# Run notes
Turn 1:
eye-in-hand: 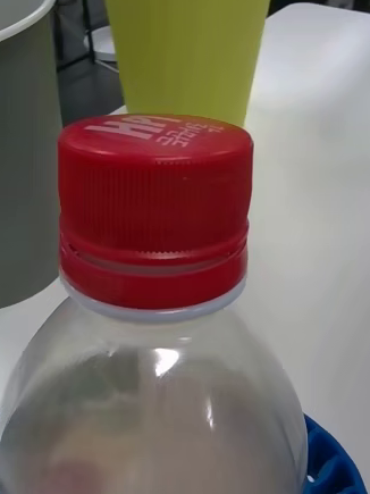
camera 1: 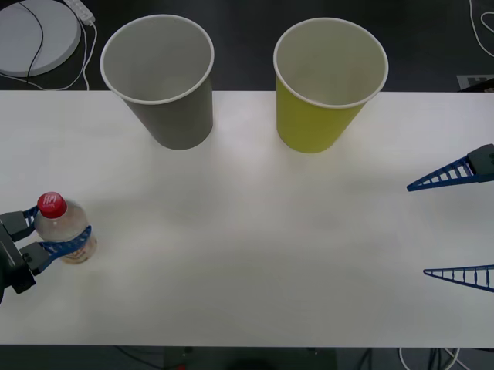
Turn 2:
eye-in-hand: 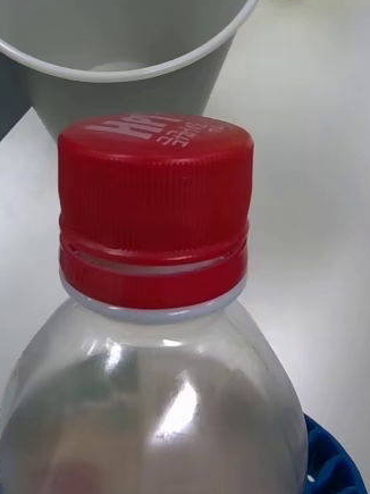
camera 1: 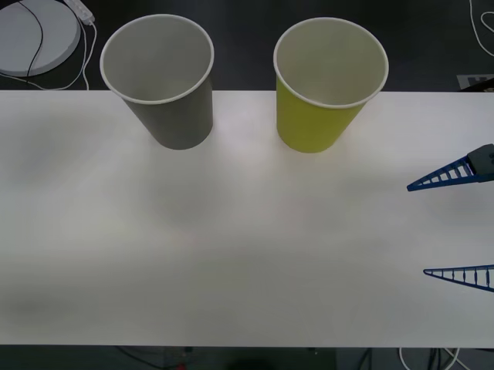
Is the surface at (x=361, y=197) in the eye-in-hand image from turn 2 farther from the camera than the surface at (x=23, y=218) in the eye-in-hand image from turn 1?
yes
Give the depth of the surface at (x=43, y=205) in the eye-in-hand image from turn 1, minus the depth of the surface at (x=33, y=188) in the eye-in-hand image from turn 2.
-11.9 centimetres
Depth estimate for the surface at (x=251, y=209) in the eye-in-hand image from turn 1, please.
approximately 49.5 centimetres
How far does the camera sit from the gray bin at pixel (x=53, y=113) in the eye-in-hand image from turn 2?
approximately 32.6 centimetres
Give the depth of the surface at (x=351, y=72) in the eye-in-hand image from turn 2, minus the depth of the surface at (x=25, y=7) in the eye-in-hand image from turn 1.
19.6 centimetres
